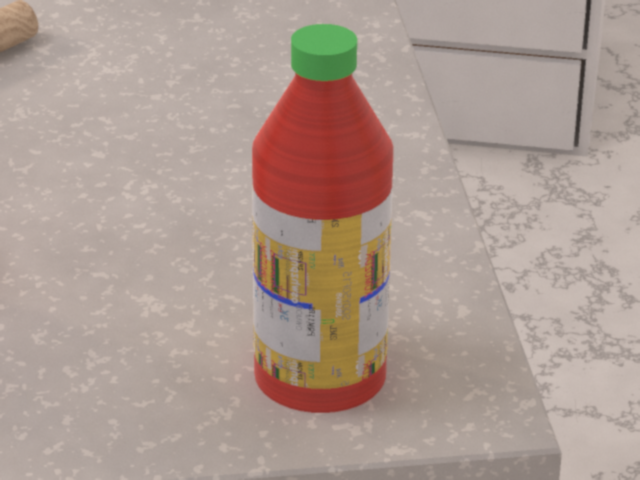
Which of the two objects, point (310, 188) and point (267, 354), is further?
point (267, 354)

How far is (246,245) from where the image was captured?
1145mm

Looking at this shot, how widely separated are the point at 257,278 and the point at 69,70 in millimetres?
350

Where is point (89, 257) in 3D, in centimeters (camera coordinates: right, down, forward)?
(-12.4, 0.9, 113.3)

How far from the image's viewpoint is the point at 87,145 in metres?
1.23

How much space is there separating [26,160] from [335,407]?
29.2cm

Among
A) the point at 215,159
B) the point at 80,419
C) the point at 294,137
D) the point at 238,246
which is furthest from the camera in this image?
the point at 215,159

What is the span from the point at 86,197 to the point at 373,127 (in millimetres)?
272

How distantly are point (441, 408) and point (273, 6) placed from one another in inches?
17.11

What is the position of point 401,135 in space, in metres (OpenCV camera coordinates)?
(0.048, -0.062, 1.244)

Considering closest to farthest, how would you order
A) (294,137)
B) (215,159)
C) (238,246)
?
1. (294,137)
2. (238,246)
3. (215,159)

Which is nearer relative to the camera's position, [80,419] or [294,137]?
[294,137]

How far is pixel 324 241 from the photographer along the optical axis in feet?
3.17

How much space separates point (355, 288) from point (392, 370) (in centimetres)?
8.0

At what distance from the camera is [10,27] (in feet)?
4.30

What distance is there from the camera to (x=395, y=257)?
3.728 ft

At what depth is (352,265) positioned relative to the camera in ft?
3.21

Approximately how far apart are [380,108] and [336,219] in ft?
1.04

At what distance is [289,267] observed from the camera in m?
0.98

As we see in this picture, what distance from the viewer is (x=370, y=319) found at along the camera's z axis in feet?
3.29

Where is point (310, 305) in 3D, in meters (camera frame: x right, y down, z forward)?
(-0.004, 0.031, 0.988)

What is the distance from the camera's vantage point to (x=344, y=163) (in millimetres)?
951
